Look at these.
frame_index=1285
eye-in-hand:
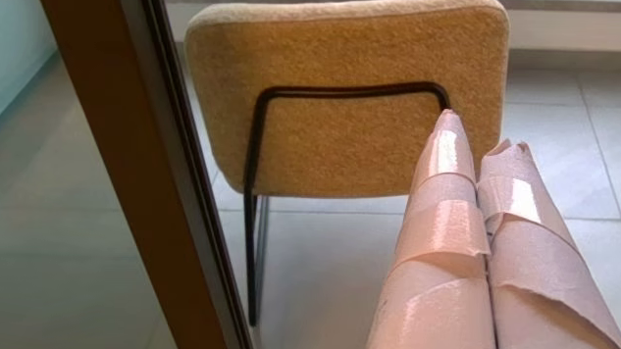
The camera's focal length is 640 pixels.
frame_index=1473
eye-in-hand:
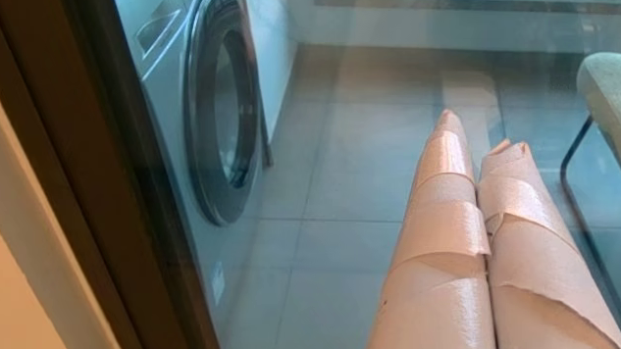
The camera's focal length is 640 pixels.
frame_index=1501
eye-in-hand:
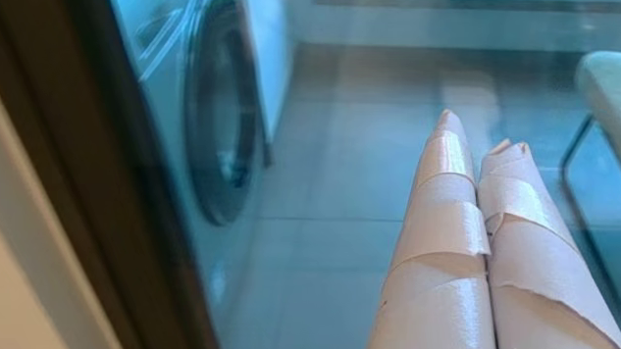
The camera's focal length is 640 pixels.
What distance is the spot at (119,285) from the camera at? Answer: 0.84 m.
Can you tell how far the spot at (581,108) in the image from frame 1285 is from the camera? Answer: Depth: 2.00 m.
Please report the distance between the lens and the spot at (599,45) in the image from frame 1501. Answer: 0.60 m or so.
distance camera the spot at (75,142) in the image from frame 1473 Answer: It's 0.70 m away.
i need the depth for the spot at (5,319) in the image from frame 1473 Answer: About 0.77 m from the camera.
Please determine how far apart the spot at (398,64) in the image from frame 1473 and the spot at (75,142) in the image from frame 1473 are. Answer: About 0.34 m, straight-line.
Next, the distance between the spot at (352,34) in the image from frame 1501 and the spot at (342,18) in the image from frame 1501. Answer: About 0.02 m.
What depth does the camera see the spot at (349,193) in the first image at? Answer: Maybe 1.24 m.
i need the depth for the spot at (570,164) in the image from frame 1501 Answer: About 0.69 m.
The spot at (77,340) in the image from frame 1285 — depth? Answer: The depth is 1.05 m.
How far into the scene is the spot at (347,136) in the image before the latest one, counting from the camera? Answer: Maybe 0.73 m.
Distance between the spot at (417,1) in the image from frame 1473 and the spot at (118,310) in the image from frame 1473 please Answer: Around 0.55 m, point to point.
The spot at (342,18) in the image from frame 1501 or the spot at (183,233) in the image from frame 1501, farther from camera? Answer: The spot at (183,233) in the image from frame 1501, by depth.
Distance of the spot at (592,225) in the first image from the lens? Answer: Close to 1.61 m.
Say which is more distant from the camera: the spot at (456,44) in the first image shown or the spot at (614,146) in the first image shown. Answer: Looks like the spot at (614,146) in the first image shown.
